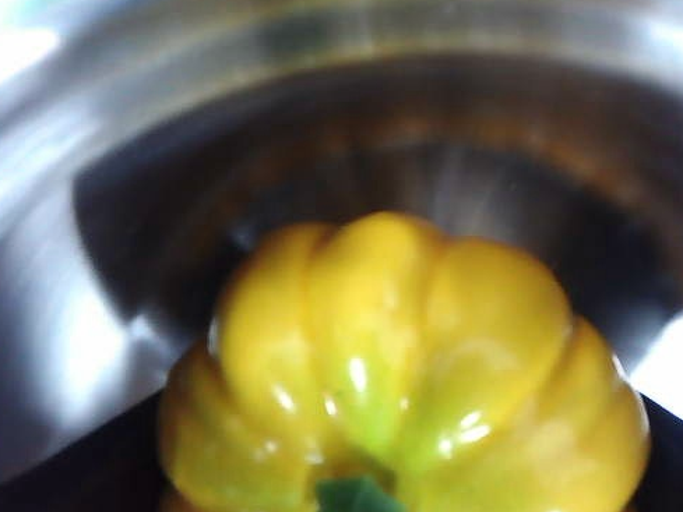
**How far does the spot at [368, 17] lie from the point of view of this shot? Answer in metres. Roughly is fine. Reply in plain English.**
In camera coordinates, the spot at [368, 17] has a depth of 0.12 m.

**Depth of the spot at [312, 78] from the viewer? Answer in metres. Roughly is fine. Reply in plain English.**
The camera sees the spot at [312, 78] at a depth of 0.13 m.

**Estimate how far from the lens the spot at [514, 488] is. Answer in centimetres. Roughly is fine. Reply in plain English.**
The range from the camera to the spot at [514, 488] is 8 cm.

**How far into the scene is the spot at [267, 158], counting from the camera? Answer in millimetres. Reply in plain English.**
The spot at [267, 158] lies at roughly 147 mm from the camera.

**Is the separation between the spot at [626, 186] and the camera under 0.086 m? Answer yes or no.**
no

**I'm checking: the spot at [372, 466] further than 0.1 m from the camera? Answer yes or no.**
no

